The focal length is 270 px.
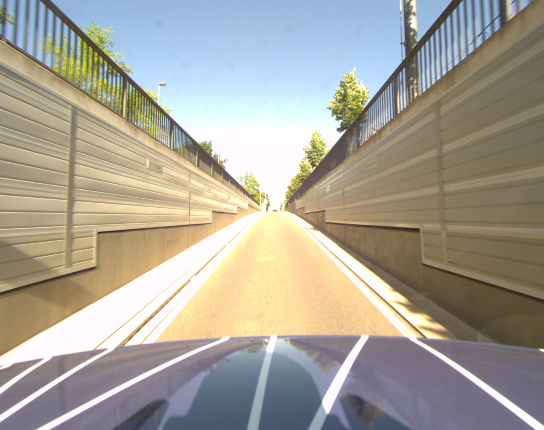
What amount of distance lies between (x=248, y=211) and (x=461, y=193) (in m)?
24.9

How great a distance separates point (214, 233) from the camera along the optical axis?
12143 mm

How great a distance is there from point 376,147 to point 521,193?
3.64 m

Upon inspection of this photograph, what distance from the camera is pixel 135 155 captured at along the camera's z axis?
525cm

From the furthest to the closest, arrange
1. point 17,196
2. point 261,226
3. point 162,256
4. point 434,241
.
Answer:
point 261,226, point 162,256, point 434,241, point 17,196

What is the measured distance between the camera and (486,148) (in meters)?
2.62

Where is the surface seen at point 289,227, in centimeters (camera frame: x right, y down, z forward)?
(102, 70, 1547)

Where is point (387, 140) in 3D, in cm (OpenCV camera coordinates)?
(223, -145, 511)

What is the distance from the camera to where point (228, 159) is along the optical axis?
6168cm

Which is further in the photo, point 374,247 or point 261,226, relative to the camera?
point 261,226

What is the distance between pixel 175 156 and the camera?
797cm

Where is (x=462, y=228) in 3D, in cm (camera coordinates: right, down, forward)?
(215, 14, 304)

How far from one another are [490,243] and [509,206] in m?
0.43

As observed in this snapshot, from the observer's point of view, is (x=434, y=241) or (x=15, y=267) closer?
(x=15, y=267)

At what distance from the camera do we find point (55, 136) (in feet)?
11.0

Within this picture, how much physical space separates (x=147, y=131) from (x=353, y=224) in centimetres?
569

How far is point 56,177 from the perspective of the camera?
11.1ft

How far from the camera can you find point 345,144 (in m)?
8.84

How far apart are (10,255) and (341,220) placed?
25.4ft

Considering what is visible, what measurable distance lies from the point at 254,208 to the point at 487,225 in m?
33.7

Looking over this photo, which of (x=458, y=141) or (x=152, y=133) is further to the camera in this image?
(x=152, y=133)

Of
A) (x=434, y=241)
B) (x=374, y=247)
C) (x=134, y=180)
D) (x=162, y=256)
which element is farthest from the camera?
(x=162, y=256)

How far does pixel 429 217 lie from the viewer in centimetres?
369
